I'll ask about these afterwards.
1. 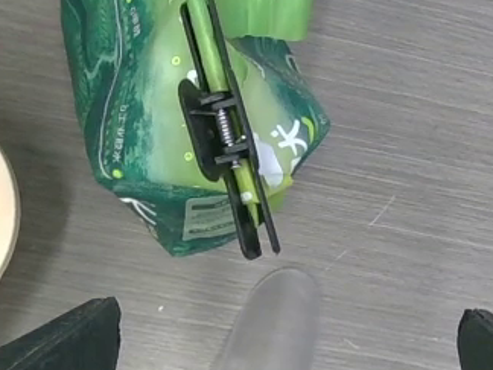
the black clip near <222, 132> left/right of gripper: left
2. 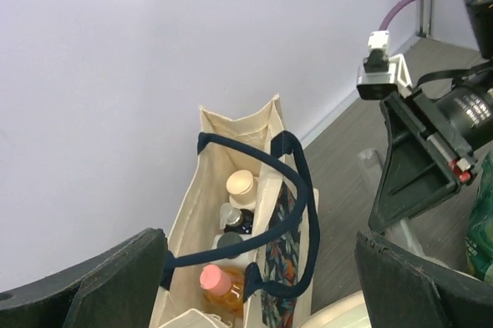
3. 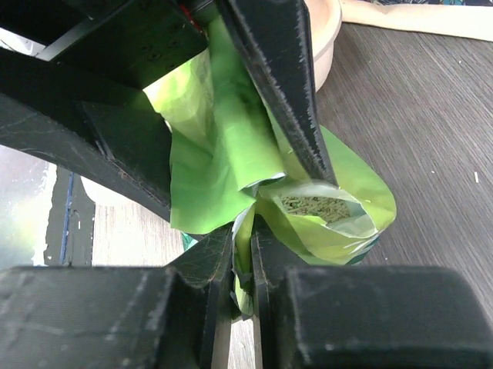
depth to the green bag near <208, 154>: 13.3 centimetres
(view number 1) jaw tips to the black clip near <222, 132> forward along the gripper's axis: 8.8 centimetres
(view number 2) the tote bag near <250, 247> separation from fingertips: 18.8 centimetres
